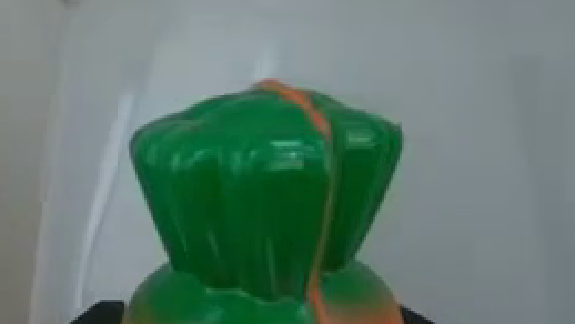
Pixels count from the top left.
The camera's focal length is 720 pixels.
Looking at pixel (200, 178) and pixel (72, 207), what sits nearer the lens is pixel (200, 178).
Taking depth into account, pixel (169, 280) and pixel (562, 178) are 3.4 inches apart.
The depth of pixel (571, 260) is 5.3 inches.
